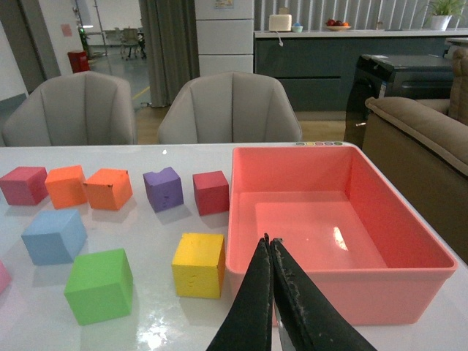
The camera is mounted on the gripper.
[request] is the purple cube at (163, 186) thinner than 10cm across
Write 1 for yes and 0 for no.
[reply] 1
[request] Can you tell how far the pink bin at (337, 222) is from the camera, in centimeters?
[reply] 52.7cm
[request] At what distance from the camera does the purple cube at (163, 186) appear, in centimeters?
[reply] 55.0cm
